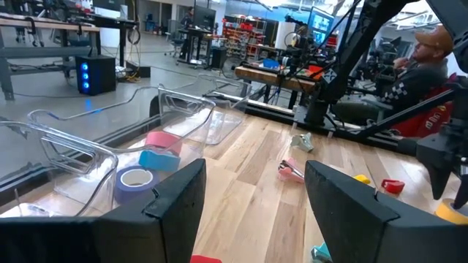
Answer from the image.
### Determine if the end effector, advanced 32 cm along its pointing direction, would still be short of the blue tape roll at (163, 161). (yes/no)
no

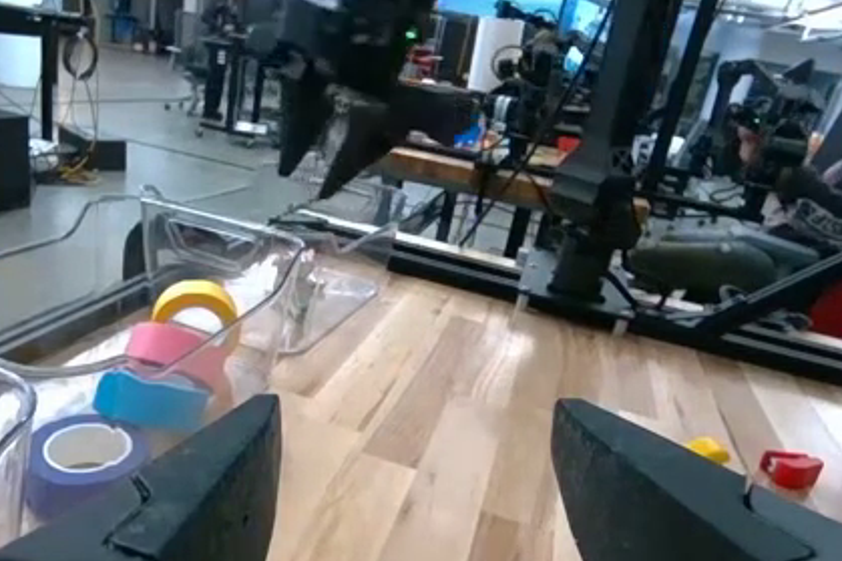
### Determine if the end effector, advanced 12 cm along its pointing direction, would still be short of the purple tape roll at (91, 451). (yes/no)
yes

